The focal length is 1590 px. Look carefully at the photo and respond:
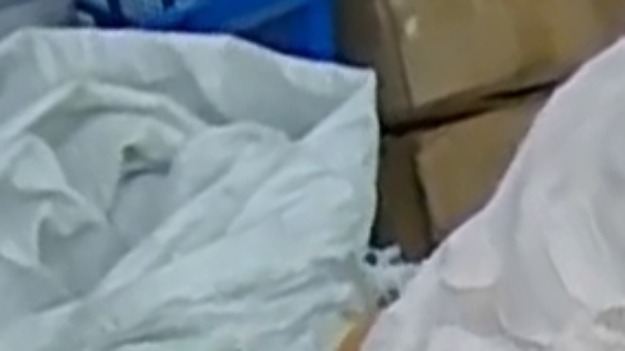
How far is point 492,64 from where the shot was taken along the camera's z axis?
68.08 inches

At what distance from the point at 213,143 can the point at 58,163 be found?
0.094 meters

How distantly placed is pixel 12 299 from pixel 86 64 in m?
0.163

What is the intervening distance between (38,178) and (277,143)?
0.141 meters

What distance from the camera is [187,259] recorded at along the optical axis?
836mm

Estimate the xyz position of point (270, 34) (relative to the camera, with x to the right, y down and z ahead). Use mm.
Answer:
(-41, -138, 1559)

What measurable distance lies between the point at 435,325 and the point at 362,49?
4.525ft

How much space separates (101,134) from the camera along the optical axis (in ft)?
3.178

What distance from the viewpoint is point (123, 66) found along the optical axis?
1017 mm

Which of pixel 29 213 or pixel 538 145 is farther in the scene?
pixel 29 213

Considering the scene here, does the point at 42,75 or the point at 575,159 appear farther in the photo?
the point at 42,75

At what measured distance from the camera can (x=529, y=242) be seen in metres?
0.274

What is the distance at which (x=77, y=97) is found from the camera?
96.8 centimetres

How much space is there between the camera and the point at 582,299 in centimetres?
26.4

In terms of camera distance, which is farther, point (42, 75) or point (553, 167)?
point (42, 75)

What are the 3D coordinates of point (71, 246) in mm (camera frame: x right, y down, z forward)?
(-144, 43, 947)

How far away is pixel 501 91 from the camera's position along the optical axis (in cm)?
173.4

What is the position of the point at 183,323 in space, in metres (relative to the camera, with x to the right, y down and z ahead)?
(-0.066, 0.076, 0.809)

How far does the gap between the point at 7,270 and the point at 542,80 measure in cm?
96.8

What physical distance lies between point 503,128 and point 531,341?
1.484 m

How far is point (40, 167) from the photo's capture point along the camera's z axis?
92.7 centimetres
